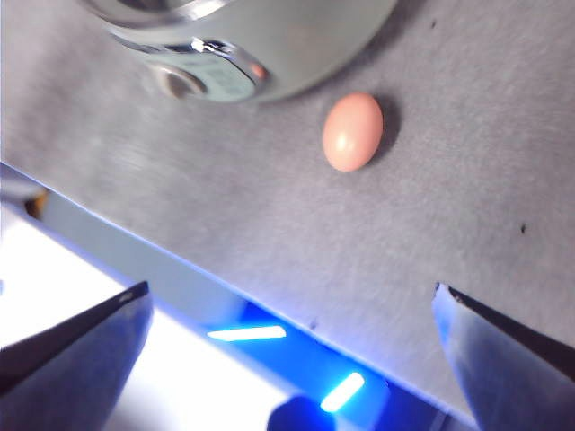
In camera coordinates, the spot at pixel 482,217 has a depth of 0.28 m.
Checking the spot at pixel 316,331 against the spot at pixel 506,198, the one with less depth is the spot at pixel 506,198.
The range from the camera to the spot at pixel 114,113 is 0.44 m.
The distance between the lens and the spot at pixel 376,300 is 0.30 m.
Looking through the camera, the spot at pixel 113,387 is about 0.10 m away.
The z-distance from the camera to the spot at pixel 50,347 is 0.09 m.
